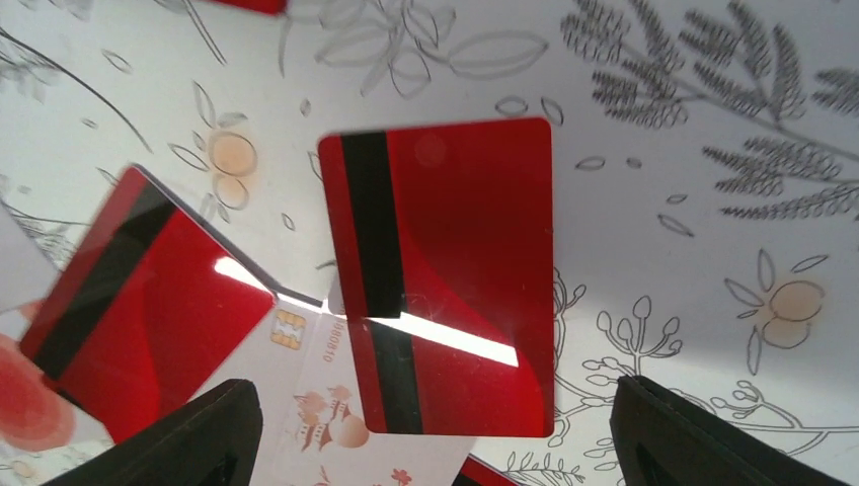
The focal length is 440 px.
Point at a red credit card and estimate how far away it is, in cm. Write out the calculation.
Position in the image: (440, 189)
Edges: (340, 279), (552, 277)
Size in the image = √((552 − 340)² + (279 − 277)²) = 212 px
Actual size ≈ 5.4 cm
Depth = focal length × actual size ÷ size in the image = 440 × 5.4 ÷ 212 = 11.2 cm
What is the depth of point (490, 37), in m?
0.090
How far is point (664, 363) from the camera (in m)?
0.109
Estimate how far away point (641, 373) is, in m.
0.111
